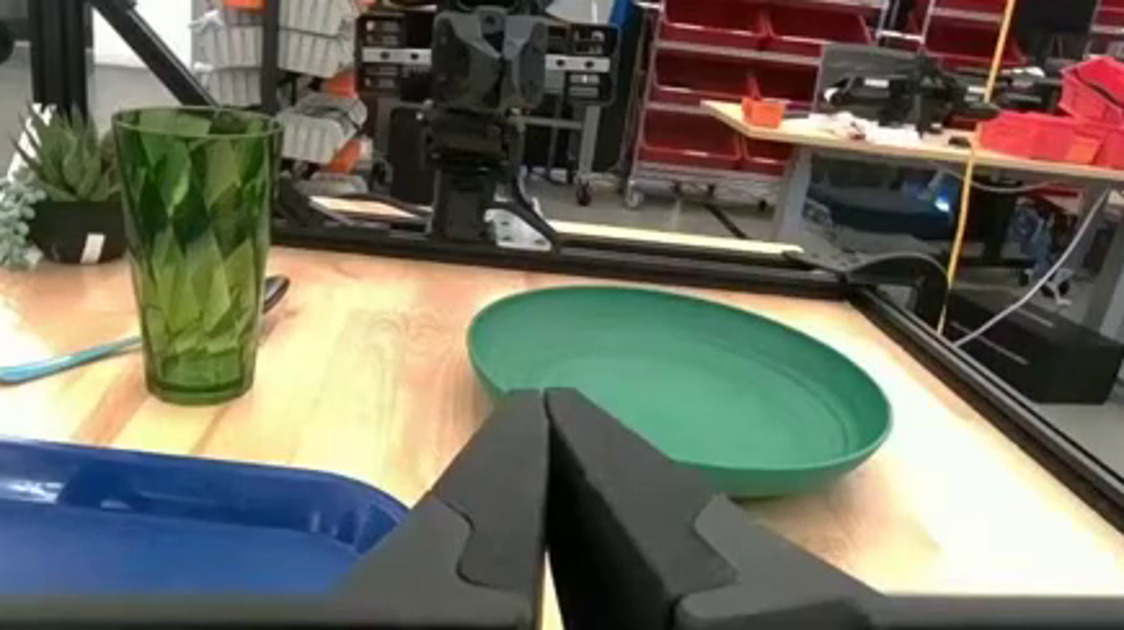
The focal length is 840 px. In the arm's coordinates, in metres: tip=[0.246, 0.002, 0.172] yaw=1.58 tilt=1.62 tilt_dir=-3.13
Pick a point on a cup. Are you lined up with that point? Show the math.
Cup: at (197, 153)
Spot straight below the gripper: below the picture
Error right in the picture: about -0.138 m
Error up in the picture: about 0.323 m
Picture right, in the arm's axes = (cos(yaw), sin(yaw)) = (cos(1.58), sin(1.58)) = (-0.009, 1.000)
Picture up, in the arm's axes = (-sin(yaw), cos(yaw)) = (-1.000, -0.009)
Move = error right * picture right + error up * picture up = -0.138 * (-0.009, 1.000) + 0.323 * (-1.000, -0.009) = (-0.322, -0.141) m
New position = tip + move = (0.246, 0.002) + (-0.322, -0.141) = (-0.076, -0.139) m
Distance to move = sqrt((-0.322)^2 + (-0.141)^2) = 0.352 m
Lined up (within 0.02 m)? 0.352 >= 0.02, so no
